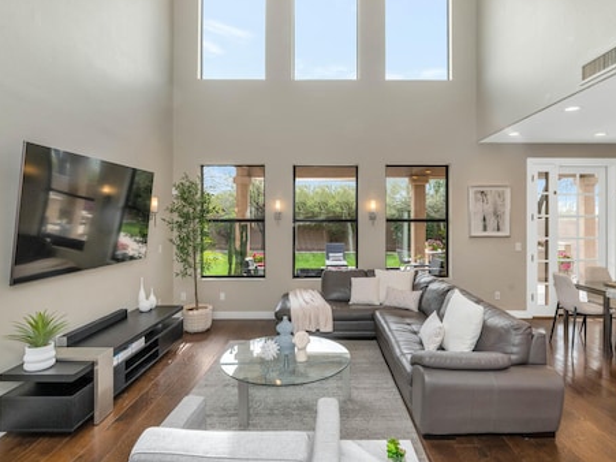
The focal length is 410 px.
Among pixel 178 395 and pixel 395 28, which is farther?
pixel 395 28

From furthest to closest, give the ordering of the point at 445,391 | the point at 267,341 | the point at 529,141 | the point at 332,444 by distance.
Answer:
1. the point at 529,141
2. the point at 267,341
3. the point at 445,391
4. the point at 332,444

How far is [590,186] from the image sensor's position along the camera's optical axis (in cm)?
660

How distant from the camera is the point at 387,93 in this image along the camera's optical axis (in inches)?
266

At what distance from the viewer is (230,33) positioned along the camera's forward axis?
6.94m

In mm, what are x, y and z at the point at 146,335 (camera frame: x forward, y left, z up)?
(4452, 1737, -1135)

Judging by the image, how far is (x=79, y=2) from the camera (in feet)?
13.6

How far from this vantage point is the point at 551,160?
660 centimetres

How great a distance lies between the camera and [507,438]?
9.46ft

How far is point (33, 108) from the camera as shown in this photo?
350 cm

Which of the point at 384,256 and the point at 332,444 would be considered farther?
the point at 384,256

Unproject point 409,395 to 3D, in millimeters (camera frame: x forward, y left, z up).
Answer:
(3204, -815, -1325)

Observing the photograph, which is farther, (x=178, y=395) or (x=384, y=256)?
(x=384, y=256)

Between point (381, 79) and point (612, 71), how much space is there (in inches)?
150

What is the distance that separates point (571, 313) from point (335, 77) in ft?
16.3

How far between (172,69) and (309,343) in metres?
5.21

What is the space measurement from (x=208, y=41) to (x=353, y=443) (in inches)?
266

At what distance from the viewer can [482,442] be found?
2845 mm

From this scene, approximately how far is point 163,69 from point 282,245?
3245 mm

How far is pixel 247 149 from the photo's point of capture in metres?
6.80

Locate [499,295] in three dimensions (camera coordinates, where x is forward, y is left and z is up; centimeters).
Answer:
(666, -321, -109)

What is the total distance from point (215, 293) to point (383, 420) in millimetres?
4242

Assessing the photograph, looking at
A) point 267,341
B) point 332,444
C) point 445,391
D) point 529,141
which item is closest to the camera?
point 332,444
